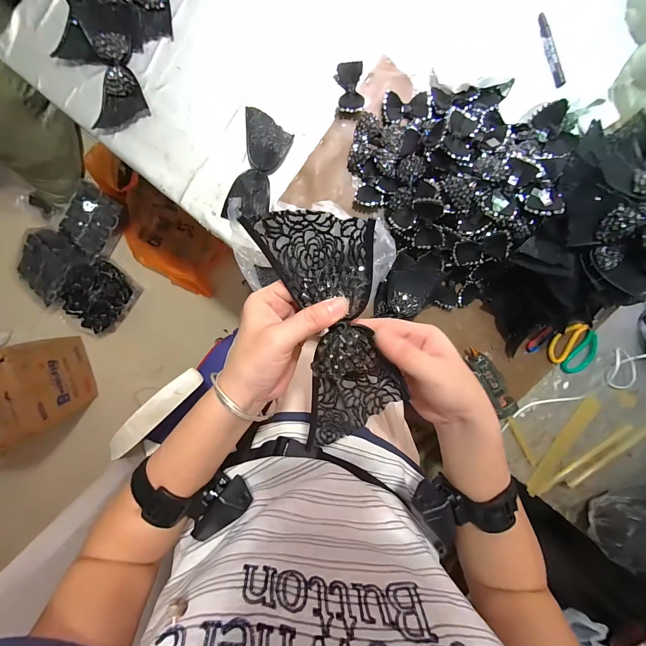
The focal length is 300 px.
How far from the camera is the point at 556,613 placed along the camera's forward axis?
10.98 inches

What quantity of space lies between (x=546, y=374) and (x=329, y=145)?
68.4 centimetres

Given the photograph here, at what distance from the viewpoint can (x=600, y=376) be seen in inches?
26.59

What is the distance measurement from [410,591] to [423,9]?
2.767 ft

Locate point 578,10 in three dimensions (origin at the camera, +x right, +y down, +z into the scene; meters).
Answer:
(0.437, -0.534, 0.512)

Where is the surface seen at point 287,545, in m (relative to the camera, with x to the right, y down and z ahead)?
(-0.028, 0.176, 0.237)

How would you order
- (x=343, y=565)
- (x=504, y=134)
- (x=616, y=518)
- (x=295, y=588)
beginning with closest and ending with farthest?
(x=295, y=588)
(x=343, y=565)
(x=504, y=134)
(x=616, y=518)

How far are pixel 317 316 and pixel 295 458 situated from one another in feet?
0.622

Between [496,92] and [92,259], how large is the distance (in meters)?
1.401

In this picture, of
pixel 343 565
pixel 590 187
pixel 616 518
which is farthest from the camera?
pixel 616 518

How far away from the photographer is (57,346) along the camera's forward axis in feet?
3.975

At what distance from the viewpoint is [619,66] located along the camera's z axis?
516mm

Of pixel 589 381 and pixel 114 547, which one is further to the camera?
pixel 589 381

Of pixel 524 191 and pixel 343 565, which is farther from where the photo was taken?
pixel 524 191

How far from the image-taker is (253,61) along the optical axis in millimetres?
549

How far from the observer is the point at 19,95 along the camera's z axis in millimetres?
889

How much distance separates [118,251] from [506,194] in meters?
1.357

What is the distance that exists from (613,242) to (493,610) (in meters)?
0.537

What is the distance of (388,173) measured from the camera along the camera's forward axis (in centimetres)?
55.8

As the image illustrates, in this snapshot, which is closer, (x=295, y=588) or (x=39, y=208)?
(x=295, y=588)

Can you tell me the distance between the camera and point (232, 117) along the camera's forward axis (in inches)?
22.04

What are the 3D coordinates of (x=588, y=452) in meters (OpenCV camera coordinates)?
(0.635, 0.311, 0.717)

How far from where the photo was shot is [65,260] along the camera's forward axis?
1.127 meters
